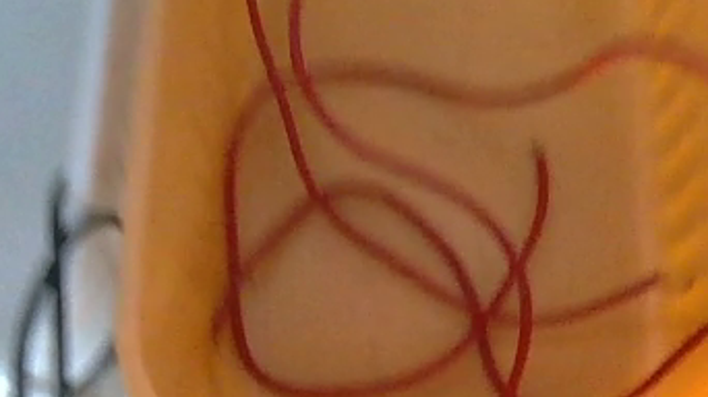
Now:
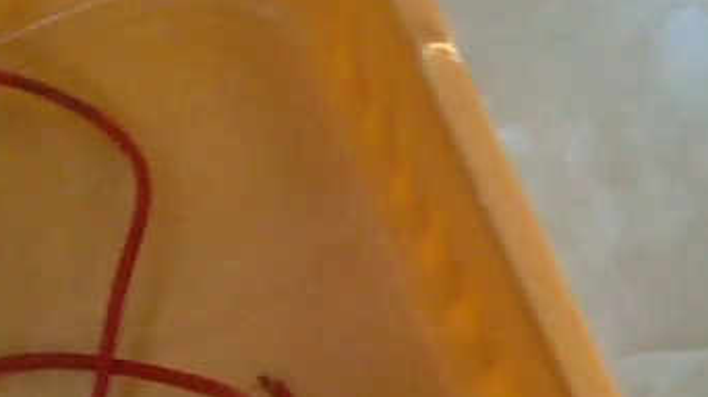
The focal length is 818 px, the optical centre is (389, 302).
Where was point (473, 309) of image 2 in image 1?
[681, 110]
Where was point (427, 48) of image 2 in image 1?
out of view
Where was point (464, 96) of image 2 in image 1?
out of view
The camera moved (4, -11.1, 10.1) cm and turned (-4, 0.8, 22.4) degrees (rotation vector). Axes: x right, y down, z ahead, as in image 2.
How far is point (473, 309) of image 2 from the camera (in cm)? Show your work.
Same point in image 1: (681, 110)
Lens distortion: small
Without the rotation = (681, 110) rotated by (4, -0.8, -22.4) degrees = (567, -46)
Shift in y = -46 - 309 = -355 px
Pixels from centre = -46 - 302 = -348 px
Depth = (focal length · move down - pixels from centre · move ahead) / shift = (818 · (-11.1) - (-348) · 10.1) / (-355) = (-9079.8 - (-3514.8)) / (-355) = -5565 / (-355) = 15.7 cm
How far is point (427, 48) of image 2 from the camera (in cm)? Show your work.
Same point in image 1: out of view, so can't triangulate
Depth ≈ 11.2 cm
